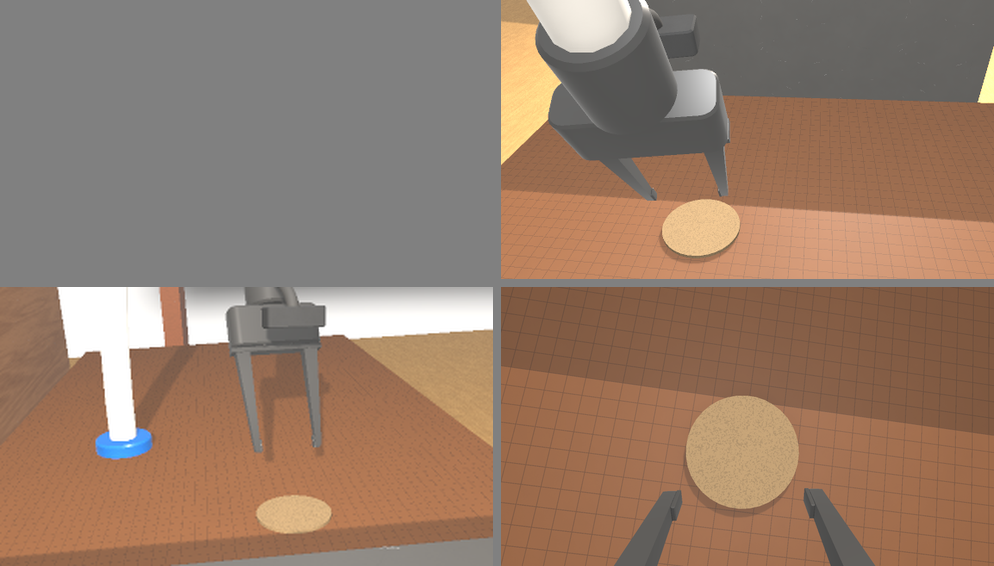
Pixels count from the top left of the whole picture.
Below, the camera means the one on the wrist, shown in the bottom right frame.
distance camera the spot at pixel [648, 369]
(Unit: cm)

22.6 centimetres

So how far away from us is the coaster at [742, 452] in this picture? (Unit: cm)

21.6 centimetres

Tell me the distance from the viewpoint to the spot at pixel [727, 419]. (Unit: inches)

8.6 inches

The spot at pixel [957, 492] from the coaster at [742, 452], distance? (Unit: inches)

7.2 inches

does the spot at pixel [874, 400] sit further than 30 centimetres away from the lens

no

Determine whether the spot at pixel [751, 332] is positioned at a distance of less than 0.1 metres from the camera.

no

